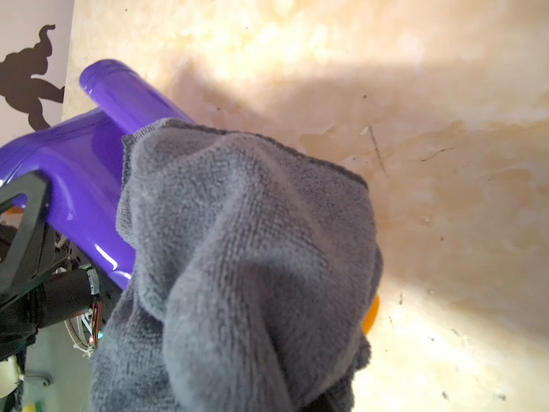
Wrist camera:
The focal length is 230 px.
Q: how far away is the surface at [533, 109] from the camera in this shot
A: 11.2 cm.
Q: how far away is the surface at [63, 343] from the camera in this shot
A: 46.1 cm.
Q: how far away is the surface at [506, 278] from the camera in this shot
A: 11.9 cm.
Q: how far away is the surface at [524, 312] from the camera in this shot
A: 11.6 cm.
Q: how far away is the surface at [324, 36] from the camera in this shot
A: 17.0 cm.
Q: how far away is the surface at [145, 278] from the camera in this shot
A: 6.5 cm.
